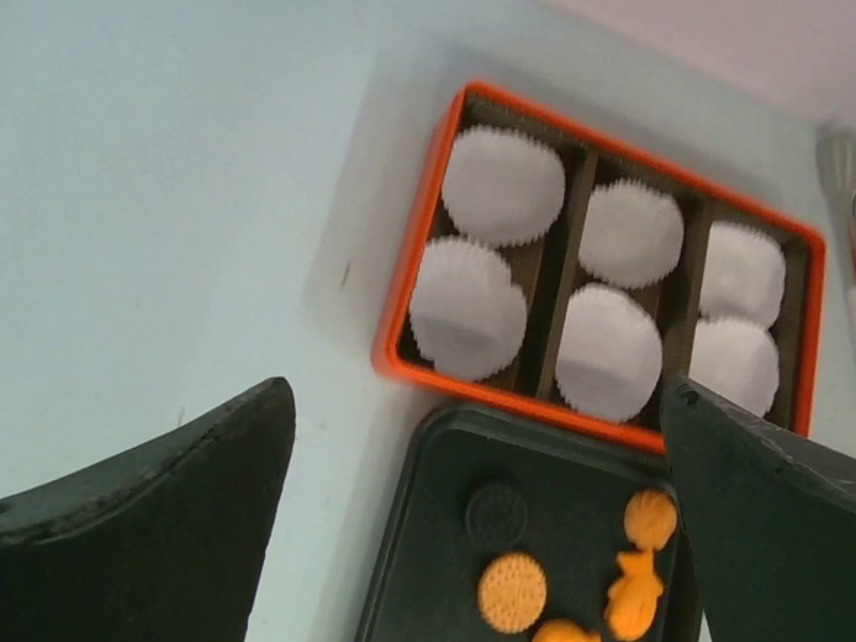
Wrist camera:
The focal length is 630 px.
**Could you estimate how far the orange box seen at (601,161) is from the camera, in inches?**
18.2 in

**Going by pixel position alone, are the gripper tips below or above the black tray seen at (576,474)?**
above

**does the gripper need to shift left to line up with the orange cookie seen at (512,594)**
no

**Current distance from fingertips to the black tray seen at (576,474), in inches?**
12.8 in

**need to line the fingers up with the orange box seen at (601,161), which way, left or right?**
right

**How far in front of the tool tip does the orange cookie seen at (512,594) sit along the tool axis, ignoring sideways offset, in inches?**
1.6 in

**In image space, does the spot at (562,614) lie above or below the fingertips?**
below

